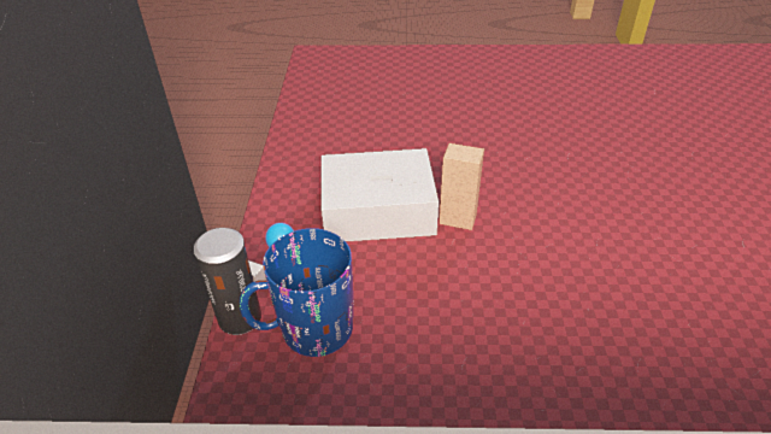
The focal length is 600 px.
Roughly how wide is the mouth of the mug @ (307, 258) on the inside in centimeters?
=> 9.2
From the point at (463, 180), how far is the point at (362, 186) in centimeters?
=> 13.9
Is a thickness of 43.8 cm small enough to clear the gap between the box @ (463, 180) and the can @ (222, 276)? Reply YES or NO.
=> NO
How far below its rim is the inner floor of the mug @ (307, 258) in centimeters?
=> 11.2
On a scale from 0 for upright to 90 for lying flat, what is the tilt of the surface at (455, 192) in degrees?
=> 0
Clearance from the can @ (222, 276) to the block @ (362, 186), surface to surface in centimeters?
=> 13.6
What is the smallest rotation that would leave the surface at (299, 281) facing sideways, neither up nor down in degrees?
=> 3
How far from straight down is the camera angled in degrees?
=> 47
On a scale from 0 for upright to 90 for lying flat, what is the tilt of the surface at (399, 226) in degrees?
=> 0
